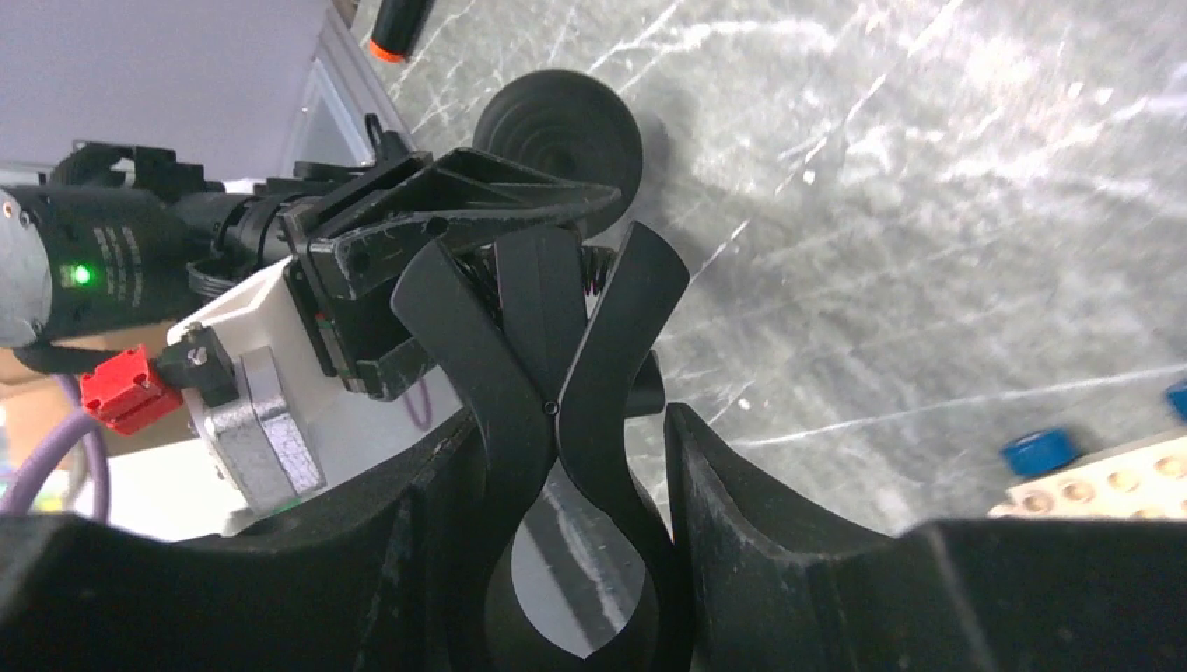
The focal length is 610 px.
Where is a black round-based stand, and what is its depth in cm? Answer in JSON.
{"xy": [557, 126], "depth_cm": 38.0}
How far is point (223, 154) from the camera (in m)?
0.769
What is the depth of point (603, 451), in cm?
11.4
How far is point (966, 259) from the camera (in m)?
0.296
